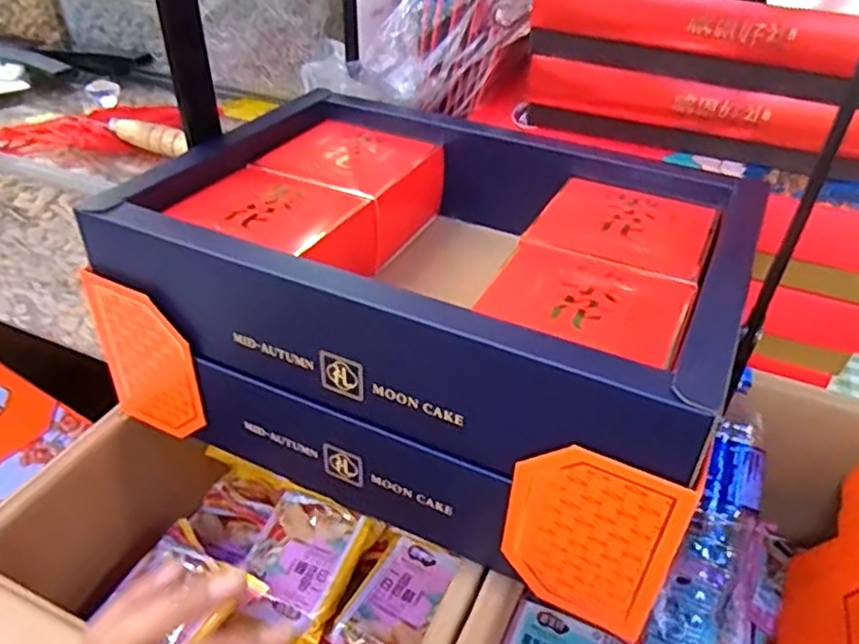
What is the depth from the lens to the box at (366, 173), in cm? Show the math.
Edge pixels: (312, 126), (427, 222)
True size parallel to the image plane ≈ 11.5 cm
Apparent size = √((427 - 312)² + (222 - 126)²) = 150 px
Focal length ≈ 680 px
Distance = focal length × true size / apparent size = 680 × 11.5 / 150 = 52.1 cm
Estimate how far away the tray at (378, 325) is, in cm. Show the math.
Edge pixels: (73, 208), (734, 343)
True size parallel to the image plane ≈ 44.7 cm
Apparent size = √((734 - 73)² + (343 - 208)²) = 675 px
Distance = focal length × true size / apparent size = 680 × 44.7 / 675 = 45.0 cm
